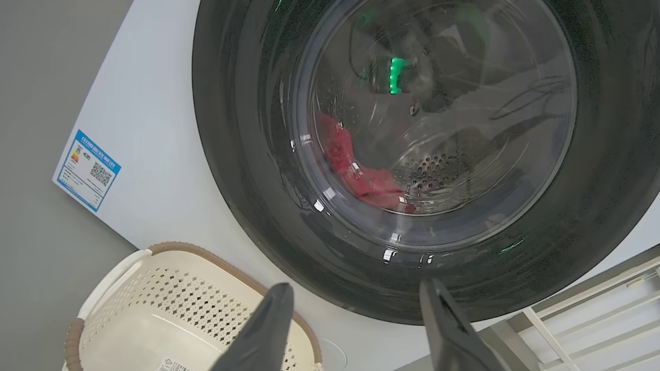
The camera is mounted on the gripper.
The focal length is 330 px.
| viewer distance to the small blue-bordered label near (90,168) (centimetres) | 41.4 |
| required jaw opening for the small blue-bordered label near (90,168) (centimetres) | 6.8 |
